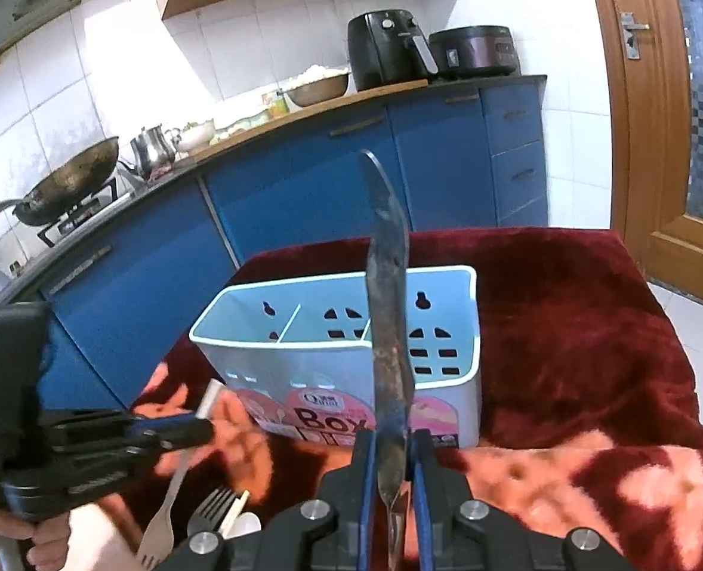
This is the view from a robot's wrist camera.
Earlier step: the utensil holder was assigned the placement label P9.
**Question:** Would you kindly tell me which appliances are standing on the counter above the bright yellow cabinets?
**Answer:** The cabinets are actually blue, and a black air fryer and a dark rounded cooker stand on the counter above them.

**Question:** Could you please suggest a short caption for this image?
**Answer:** Gripper sorting cutlery in a kitchen

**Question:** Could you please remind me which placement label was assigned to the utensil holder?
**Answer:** The utensil holder was assigned the placement label P9.

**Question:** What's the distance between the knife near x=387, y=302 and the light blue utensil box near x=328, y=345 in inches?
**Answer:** The distance is about 3.9 in.

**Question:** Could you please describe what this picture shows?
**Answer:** A gripper holds a knife upright in front of a light blue utensil box on a dark red patterned blanket, with forks nearby and a kitchen counter with blue cabinets behind.

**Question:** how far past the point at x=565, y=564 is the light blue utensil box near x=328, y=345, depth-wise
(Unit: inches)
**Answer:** 5.5 in farther.

